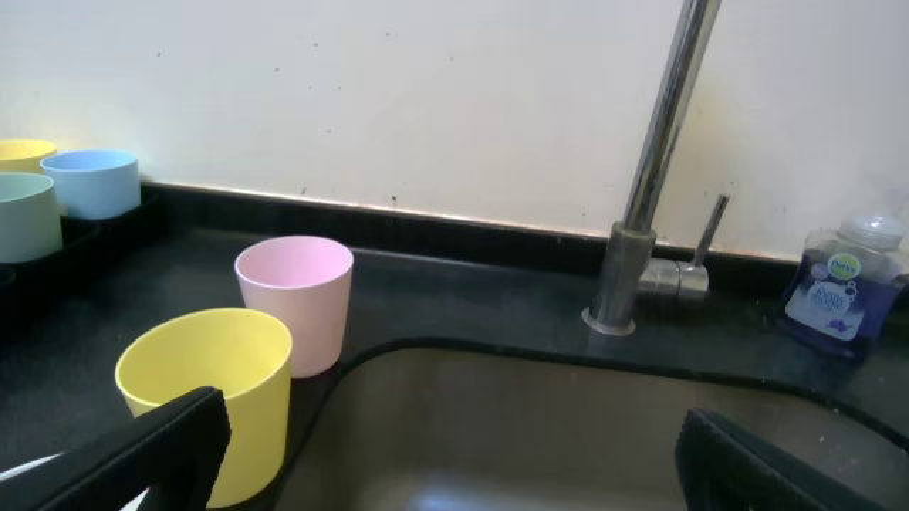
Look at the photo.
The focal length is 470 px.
If the pink cup at pixel (294, 268) had been mistakenly moved to exactly where the faucet at pixel (632, 274) is, which way would it need to go back in the image, right or left? Answer: left
Would a hand coming straight in from the left edge of the frame pass the yellow cup at pixel (219, 348)'s horizontal position before reaching the faucet at pixel (632, 274)'s? Answer: yes
